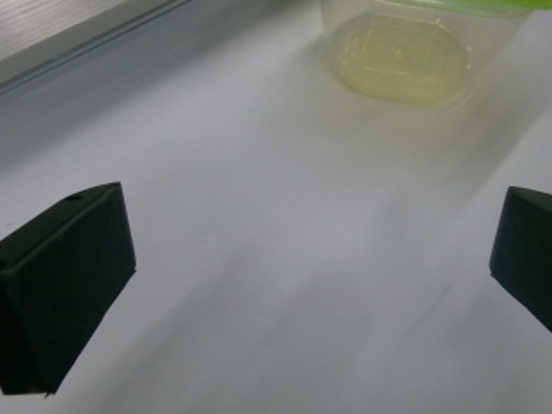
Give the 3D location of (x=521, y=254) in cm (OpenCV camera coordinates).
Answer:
(5.3, 1.0, 7.9)

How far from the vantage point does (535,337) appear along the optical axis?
120 millimetres

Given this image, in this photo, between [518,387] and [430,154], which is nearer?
[518,387]

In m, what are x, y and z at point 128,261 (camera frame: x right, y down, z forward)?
(-0.036, 0.013, 0.091)

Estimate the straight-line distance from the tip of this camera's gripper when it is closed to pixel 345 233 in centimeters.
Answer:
3.1

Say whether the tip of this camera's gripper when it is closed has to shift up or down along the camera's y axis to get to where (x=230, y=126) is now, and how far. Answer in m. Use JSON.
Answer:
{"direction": "up", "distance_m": 0.037}

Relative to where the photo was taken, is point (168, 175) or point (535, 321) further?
point (168, 175)

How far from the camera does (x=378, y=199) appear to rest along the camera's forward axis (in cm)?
14.6

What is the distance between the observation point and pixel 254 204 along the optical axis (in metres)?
0.14

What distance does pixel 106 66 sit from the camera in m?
0.18

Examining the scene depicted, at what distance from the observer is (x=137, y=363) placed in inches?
4.55

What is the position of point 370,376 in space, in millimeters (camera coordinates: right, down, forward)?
(29, 52, 114)

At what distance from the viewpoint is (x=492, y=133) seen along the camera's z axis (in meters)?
0.16

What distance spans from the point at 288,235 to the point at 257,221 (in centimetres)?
1.3

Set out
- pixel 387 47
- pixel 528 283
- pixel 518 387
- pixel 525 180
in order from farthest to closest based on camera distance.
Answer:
pixel 387 47
pixel 525 180
pixel 518 387
pixel 528 283

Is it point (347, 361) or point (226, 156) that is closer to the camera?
point (347, 361)

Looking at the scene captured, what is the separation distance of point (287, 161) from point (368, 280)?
5.8 cm

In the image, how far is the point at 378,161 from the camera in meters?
0.16

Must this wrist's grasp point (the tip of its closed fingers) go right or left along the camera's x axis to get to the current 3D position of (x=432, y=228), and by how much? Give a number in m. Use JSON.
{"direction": "right", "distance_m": 0.046}

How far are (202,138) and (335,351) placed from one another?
0.10 m

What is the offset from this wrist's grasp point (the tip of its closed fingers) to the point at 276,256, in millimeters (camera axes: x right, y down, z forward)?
(-13, 15, 22)

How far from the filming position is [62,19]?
0.581 feet

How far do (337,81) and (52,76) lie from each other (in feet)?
0.44

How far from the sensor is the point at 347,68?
0.18 metres

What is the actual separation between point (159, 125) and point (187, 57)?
0.148ft

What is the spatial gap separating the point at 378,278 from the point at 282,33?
139mm

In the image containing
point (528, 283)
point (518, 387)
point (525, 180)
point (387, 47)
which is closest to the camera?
point (528, 283)
